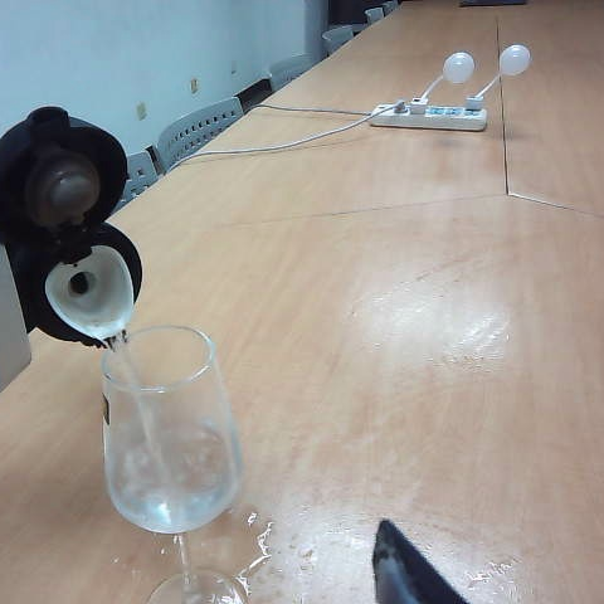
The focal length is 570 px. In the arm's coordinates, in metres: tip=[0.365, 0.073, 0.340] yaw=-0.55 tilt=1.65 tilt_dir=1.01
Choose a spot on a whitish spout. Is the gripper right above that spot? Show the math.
Whitish spout: pixel (89, 297)
Where the gripper would land: below the picture
Error right in the picture ≈ -0.066 m
Error up in the picture ≈ 0.187 m
Picture right, in the arm's axes = (cos(yaw), sin(yaw)) = (cos(-0.55), sin(-0.55)) = (0.853, -0.523)
Picture up, in the arm's axes = (-sin(yaw), cos(yaw)) = (0.523, 0.853)
Move = error right · picture right + error up · picture up = -0.066 · (0.853, -0.523) + 0.187 · (0.523, 0.853) = (0.042, 0.194) m
New position = tip + move = (0.365, 0.073) + (0.042, 0.194) = (0.407, 0.267) m
Distance to move = √(0.042² + 0.194²) = 0.198 m
Lined up (within 0.02 m)? 0.198 ≥ 0.02, so no
